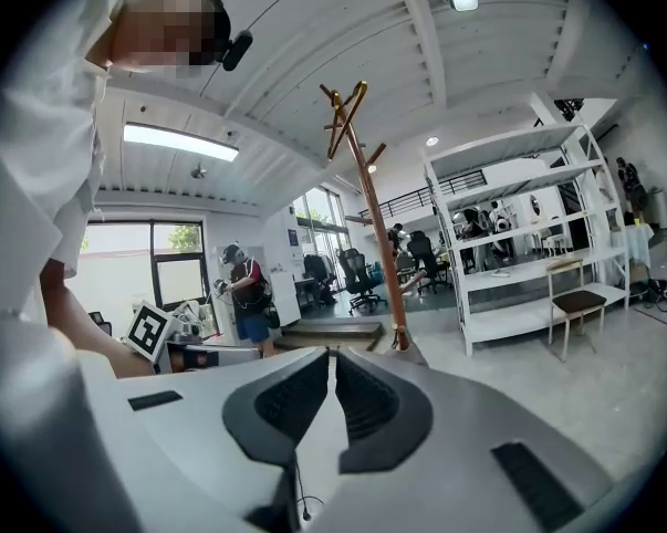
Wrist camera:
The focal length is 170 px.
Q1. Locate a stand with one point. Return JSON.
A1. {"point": [374, 218]}

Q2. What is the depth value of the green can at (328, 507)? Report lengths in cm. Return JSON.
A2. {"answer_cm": null}

